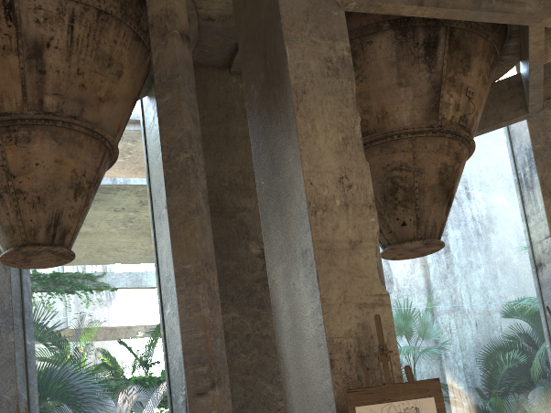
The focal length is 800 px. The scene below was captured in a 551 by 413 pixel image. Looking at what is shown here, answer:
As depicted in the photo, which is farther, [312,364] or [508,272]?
[508,272]

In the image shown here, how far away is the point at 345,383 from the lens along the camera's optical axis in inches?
246

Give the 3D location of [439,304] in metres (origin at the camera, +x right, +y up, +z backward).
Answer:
(11.04, -6.65, -54.46)

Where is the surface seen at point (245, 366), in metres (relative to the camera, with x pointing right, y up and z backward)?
(-0.37, -1.99, -9.86)

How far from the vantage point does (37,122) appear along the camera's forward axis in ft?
27.6

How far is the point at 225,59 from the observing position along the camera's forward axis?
1097 cm

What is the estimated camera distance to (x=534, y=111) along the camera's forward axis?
39.4 ft

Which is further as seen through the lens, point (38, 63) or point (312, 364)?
point (38, 63)

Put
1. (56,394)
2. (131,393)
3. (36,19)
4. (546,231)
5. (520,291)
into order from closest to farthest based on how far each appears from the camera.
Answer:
(36,19) → (546,231) → (56,394) → (131,393) → (520,291)

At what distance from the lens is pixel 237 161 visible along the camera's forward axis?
35.1ft

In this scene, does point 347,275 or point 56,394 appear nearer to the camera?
point 347,275

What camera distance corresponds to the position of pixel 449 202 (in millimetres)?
10473

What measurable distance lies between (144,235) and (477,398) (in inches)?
966

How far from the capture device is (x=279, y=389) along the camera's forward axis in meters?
9.99

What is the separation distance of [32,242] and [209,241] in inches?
78.9

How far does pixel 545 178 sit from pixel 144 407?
31456 millimetres

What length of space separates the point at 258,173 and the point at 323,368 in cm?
222

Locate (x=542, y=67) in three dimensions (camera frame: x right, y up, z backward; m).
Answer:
(3.37, 1.73, -10.78)

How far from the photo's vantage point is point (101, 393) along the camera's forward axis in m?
38.6

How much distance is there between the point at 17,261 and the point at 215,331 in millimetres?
2663

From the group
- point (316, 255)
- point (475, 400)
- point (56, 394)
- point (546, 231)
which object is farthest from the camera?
point (475, 400)

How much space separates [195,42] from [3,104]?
9.23 ft

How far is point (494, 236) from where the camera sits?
5876cm
